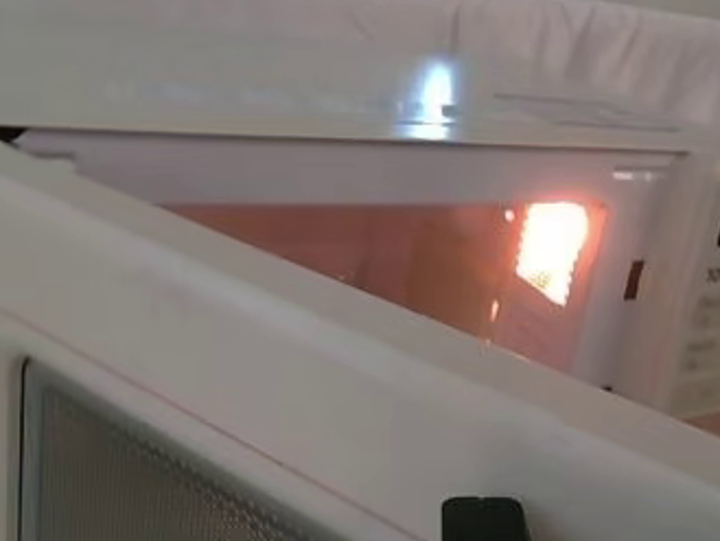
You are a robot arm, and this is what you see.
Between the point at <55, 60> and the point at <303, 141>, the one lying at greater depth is the point at <55, 60>.
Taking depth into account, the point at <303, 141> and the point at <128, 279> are 5.3 inches apart.
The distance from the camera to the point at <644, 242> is 17.4 inches.
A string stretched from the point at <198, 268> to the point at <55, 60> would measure 9.4 inches.
